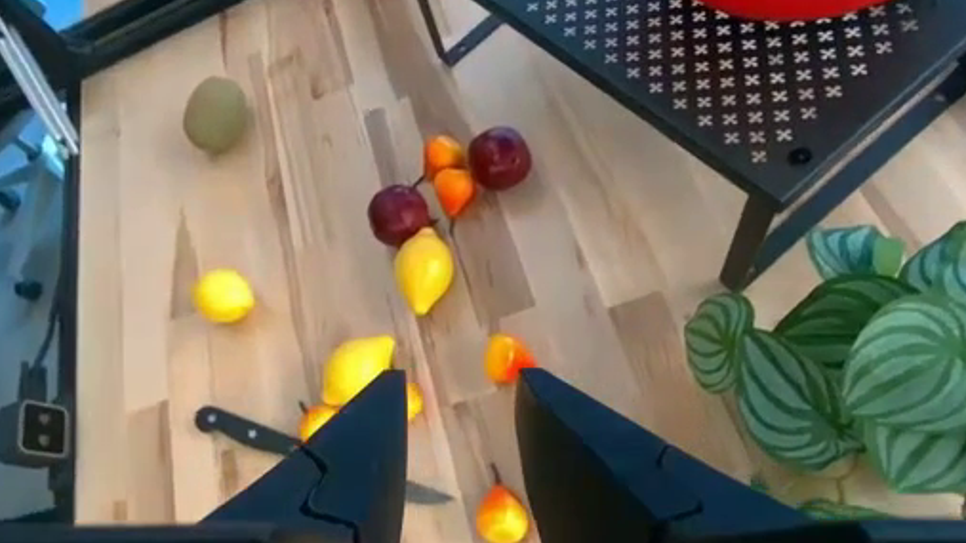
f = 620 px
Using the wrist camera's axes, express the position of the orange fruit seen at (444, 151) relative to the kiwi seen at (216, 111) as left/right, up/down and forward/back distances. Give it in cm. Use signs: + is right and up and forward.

[20.7, -5.5, -8.3]

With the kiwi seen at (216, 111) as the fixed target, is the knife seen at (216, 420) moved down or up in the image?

up

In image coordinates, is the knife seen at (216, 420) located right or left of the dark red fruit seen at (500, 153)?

left

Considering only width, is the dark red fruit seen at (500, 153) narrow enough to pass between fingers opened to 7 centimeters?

yep

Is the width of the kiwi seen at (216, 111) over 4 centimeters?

yep

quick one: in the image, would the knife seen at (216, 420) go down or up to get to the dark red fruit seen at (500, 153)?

up

